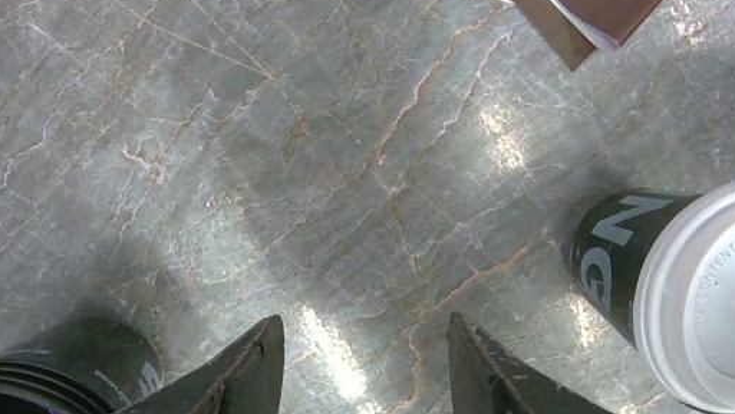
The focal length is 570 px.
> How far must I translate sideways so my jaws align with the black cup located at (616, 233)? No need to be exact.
That's 11 cm right.
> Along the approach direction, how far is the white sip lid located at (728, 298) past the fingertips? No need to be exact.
3 cm or so.
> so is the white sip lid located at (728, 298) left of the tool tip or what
No.
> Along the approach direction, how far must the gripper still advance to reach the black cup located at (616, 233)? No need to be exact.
About 8 cm.
